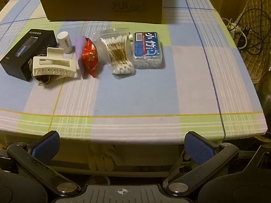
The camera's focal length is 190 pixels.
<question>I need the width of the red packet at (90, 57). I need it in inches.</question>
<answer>About 1.3 in across.</answer>
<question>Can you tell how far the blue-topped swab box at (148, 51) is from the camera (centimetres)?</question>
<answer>36.3 cm from the camera.</answer>
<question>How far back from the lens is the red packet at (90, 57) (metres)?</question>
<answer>It's about 0.351 m away.</answer>
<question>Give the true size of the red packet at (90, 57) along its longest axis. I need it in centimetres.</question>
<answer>Around 6.0 cm long.</answer>
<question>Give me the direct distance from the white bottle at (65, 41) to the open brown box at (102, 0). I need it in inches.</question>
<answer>Looks like 5.7 in.</answer>
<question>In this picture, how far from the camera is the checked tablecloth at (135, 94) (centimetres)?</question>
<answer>Estimated at 34.2 cm.</answer>
